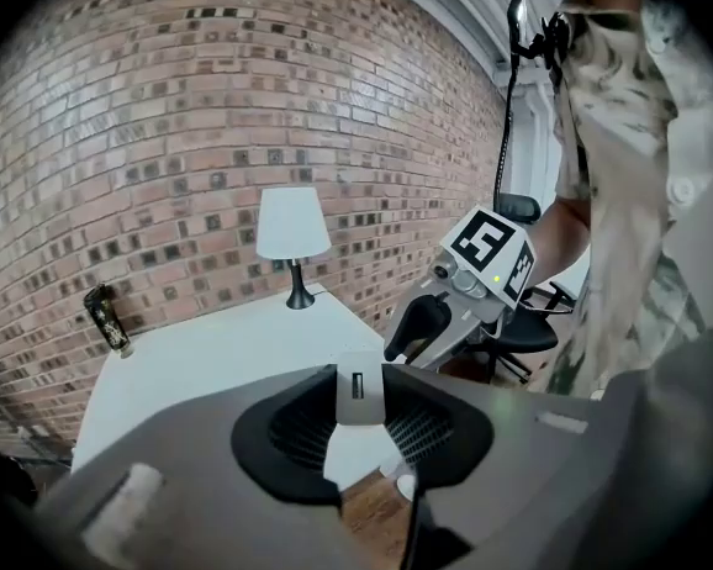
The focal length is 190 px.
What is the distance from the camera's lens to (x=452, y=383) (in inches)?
2.82

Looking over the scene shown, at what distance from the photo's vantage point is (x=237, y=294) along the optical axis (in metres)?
0.556

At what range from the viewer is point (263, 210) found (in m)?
0.406

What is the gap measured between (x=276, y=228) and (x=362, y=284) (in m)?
0.535

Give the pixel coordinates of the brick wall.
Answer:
(143, 114)

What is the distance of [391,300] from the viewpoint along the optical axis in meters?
1.069

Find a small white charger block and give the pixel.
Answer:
(358, 392)

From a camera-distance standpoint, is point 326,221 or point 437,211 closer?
point 326,221

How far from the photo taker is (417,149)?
2.524ft

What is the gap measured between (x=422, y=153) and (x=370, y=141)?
0.348 m

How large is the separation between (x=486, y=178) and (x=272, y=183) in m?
1.782

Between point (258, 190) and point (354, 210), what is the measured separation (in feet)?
1.197

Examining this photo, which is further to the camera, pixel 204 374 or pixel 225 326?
pixel 225 326

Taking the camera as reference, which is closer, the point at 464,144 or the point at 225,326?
the point at 225,326

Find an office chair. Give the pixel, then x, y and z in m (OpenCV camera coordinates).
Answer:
(524, 323), at (0.947, 0.229, 0.836)

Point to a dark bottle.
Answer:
[109,321]

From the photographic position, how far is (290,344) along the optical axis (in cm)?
42.8

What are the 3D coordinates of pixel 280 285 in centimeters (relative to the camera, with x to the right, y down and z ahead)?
(-27.3, 0.3, 64.1)

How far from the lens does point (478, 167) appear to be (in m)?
1.182

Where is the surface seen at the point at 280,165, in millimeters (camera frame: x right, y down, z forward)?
(-233, -365, 484)

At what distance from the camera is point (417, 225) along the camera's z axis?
968mm
